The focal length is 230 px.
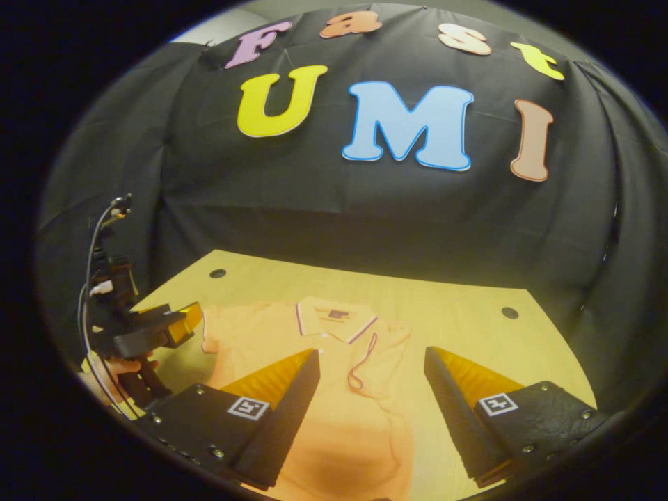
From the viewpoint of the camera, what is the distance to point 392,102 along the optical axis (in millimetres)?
479

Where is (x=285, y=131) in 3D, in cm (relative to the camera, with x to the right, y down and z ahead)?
(-16.1, -40.6, 57.3)

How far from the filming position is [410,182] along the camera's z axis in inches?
21.63

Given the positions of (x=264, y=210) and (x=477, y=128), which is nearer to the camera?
(x=477, y=128)

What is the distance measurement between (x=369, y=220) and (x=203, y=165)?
671mm

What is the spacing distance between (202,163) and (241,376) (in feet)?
2.621

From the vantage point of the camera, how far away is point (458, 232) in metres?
0.563

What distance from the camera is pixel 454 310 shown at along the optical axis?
466mm

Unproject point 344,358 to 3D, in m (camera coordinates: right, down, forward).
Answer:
(0.011, 0.215, 0.349)

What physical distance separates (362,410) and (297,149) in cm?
71.0

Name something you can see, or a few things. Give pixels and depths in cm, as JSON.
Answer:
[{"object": "shirt", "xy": [342, 411], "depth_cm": 24.7}]

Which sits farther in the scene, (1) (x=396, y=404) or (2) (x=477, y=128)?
(2) (x=477, y=128)

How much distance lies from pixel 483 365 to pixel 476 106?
74.7 centimetres

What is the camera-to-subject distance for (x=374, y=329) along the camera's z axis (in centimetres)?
41.9

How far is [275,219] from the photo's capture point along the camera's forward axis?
2.232 ft

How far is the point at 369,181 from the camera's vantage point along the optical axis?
57.6cm

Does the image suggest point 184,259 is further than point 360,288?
Yes

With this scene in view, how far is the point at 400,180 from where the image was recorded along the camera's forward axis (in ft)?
1.821
